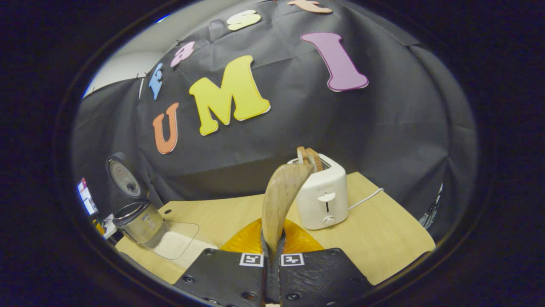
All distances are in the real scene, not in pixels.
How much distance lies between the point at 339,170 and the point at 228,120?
445 mm

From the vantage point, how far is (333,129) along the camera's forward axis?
436 mm

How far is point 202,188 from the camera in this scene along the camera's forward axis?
2.267 feet

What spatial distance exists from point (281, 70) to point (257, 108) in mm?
186

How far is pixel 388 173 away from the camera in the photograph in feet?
1.39

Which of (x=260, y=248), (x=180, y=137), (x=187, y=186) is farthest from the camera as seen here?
(x=187, y=186)

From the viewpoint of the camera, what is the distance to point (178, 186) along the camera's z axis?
29.79 inches

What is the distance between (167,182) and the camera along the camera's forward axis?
30.96 inches

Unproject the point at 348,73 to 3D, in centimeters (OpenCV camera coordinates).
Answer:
(26.5, -35.6, 31.8)

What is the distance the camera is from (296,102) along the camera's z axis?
16.33 inches

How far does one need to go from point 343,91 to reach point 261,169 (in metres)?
0.45

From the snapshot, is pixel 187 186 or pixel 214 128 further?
pixel 187 186

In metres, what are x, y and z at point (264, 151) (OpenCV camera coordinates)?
(-0.022, -0.064, 0.515)

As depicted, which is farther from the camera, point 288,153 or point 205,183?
point 205,183

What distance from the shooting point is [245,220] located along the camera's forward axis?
44.1 centimetres

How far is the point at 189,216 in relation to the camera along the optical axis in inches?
21.56

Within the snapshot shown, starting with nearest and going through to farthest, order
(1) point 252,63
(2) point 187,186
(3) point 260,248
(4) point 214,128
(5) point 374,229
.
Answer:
(3) point 260,248 < (5) point 374,229 < (1) point 252,63 < (4) point 214,128 < (2) point 187,186

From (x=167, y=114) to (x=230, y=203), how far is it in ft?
2.32

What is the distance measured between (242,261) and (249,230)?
0.05 m

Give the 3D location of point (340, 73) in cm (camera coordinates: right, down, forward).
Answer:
(23.7, -35.5, 32.6)

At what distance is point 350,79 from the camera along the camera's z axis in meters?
0.33

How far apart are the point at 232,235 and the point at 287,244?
1.188ft

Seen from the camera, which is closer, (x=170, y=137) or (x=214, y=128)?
(x=214, y=128)
